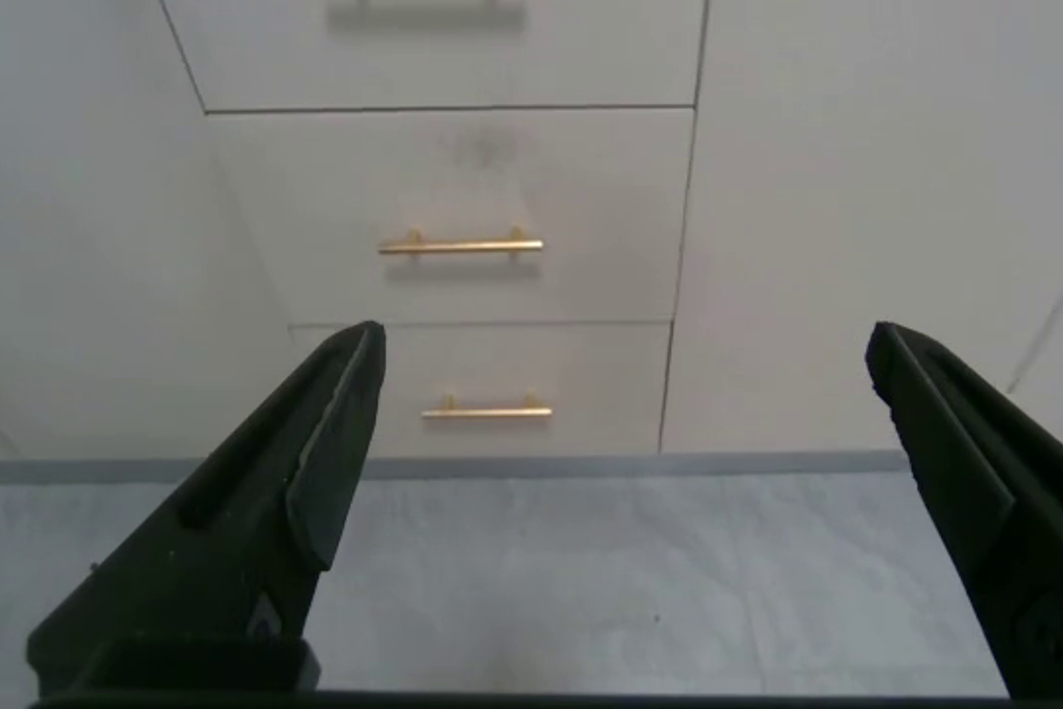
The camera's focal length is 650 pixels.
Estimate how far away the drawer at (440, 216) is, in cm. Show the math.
Physical size ~ 38.0 cm
Edges: (246, 219), (681, 214)
Size in the image = sqrt((681 - 246)**2 + (219 - 214)**2) = 435 px
Depth = focal length * physical size / size in the image = 650 * 38.0 / 435 = 56.8 cm
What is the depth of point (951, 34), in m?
0.473
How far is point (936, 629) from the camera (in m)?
0.724
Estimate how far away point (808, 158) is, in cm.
53.5
